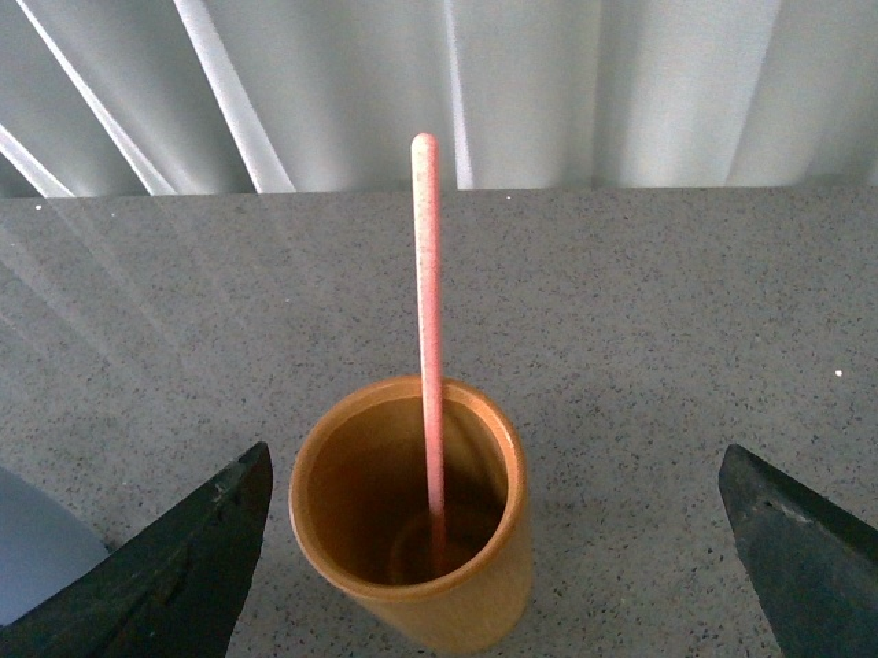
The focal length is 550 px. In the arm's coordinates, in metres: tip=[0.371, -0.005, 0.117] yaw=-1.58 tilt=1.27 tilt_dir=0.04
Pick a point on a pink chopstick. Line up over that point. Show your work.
Pink chopstick: pixel (431, 344)
Where the gripper would land: below the picture
Error right in the picture ≈ -0.020 m
Error up in the picture ≈ 0.075 m
Picture right, in the arm's axes = (cos(yaw), sin(yaw)) = (cos(-1.58), sin(-1.58)) = (-0.009, -1.000)
Picture up, in the arm's axes = (-sin(yaw), cos(yaw)) = (1.000, -0.009)
Move = error right · picture right + error up · picture up = -0.020 · (-0.009, -1.000) + 0.075 · (1.000, -0.009) = (0.075, 0.019) m
Goal = tip + move = (0.371, -0.005) + (0.075, 0.019) = (0.446, 0.014) m
Distance to move = √(0.075² + 0.019²) = 0.077 m
Lined up to begin with (within 0.02 m)? 0.077 ≥ 0.02, so no
